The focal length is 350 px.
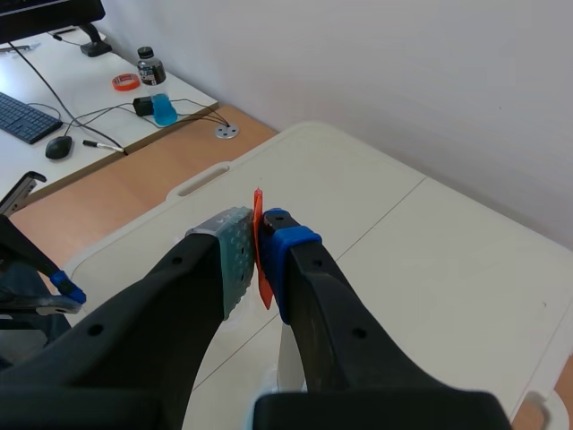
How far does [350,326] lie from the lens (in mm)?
67

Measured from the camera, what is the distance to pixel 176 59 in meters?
1.22

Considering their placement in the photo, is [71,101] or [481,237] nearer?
[481,237]

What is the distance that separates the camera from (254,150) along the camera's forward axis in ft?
2.12

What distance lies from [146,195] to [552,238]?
2.890 ft

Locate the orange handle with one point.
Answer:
(257, 206)

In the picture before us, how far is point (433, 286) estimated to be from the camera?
45.4 centimetres

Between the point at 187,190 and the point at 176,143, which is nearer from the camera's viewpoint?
the point at 187,190

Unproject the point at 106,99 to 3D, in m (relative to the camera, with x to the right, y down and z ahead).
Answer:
(-0.623, -0.382, 1.170)

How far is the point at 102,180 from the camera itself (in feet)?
3.02

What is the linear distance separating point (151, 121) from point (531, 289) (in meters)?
1.05

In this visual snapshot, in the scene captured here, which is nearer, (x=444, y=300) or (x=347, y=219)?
(x=444, y=300)

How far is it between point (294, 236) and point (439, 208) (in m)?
0.50

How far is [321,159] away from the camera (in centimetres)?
62.7

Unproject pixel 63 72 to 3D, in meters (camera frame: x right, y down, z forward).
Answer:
(-0.866, -0.535, 1.309)

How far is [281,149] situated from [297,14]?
1.065ft

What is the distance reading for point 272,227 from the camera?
0.11 m

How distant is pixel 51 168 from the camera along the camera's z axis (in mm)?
938
